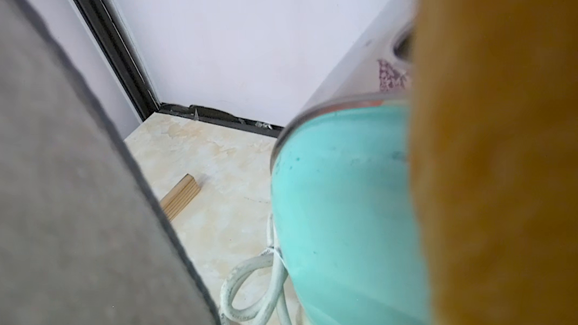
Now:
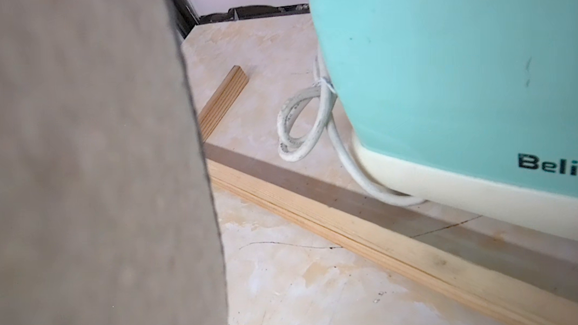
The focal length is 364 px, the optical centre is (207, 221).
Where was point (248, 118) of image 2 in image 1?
[194, 235]
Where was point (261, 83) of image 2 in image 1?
[212, 199]
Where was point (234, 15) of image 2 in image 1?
[194, 112]
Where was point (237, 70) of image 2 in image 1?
[190, 180]
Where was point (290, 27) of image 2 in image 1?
[248, 144]
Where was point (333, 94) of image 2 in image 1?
[285, 269]
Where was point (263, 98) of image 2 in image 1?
[212, 217]
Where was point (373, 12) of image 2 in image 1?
[343, 244]
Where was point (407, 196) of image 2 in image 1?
out of view
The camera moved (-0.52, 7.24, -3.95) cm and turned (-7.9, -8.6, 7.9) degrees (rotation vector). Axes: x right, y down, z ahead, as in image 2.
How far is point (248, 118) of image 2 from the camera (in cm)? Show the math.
In image 1: (194, 235)
Lens distortion: small, but non-square pixels can throw off triangulation
Estimated depth ~ 43.0 cm
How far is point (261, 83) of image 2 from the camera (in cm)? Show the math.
In image 1: (212, 199)
Lens distortion: small, but non-square pixels can throw off triangulation
Estimated depth ~ 44.9 cm
